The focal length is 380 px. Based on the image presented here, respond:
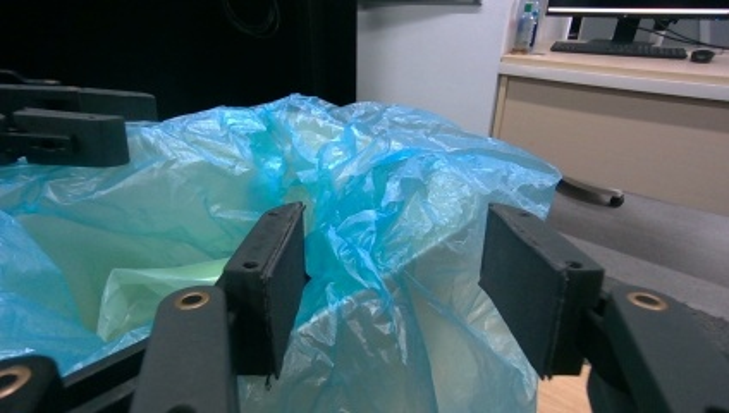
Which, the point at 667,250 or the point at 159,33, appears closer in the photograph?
the point at 159,33

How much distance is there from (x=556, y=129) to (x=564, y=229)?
0.514 meters

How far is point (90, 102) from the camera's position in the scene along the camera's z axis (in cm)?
21.0

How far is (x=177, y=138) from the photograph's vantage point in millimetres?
192

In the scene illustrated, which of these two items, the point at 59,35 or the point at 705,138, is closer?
the point at 59,35

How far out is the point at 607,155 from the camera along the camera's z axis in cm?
130.7

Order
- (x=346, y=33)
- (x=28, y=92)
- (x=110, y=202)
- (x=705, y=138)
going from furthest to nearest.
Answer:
(x=346, y=33) > (x=705, y=138) > (x=28, y=92) > (x=110, y=202)

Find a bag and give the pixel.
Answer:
[387,197]

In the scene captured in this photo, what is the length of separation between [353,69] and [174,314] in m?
1.588

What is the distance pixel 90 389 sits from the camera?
0.062 m

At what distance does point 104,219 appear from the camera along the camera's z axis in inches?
7.02

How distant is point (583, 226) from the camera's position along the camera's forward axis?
66.00 inches

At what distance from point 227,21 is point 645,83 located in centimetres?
142.5

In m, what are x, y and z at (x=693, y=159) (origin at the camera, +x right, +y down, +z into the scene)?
(1.026, -0.146, 1.151)

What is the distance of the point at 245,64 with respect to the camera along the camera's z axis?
1.488 metres

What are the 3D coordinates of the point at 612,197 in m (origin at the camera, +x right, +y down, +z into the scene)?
(1.223, -0.045, 1.820)

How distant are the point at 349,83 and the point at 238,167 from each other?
147.4 cm

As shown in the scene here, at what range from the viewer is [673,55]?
1.266m
